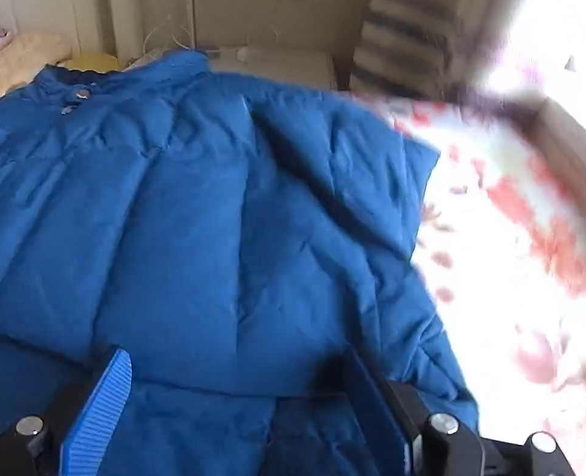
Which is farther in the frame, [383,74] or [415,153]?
[383,74]

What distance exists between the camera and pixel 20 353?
0.341ft

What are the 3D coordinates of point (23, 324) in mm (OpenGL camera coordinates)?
(-98, -31, -108)

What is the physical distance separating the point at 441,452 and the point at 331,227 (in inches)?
3.92

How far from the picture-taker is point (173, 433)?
9.5cm

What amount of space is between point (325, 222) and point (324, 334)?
0.168 ft

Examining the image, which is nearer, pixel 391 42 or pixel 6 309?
pixel 6 309

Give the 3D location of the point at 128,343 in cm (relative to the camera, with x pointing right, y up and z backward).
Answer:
(-5.3, -3.4, -10.9)

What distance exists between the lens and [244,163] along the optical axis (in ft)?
0.609

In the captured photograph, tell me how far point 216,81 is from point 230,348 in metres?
0.219

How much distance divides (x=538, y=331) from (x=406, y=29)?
60.5cm

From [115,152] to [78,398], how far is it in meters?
0.147

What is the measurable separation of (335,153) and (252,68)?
2.265 feet

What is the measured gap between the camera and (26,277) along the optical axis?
0.401 feet

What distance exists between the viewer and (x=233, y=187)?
171 mm

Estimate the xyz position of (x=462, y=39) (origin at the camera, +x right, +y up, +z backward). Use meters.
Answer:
(0.171, 0.191, -0.299)

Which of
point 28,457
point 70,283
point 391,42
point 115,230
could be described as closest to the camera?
point 28,457

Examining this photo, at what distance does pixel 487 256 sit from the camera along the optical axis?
19.2cm

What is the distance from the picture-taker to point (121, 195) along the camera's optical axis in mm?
159

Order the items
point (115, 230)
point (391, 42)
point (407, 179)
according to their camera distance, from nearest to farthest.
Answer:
point (115, 230)
point (407, 179)
point (391, 42)

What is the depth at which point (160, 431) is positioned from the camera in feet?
0.311

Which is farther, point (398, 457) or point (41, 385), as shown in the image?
point (41, 385)

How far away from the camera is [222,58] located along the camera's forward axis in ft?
2.676
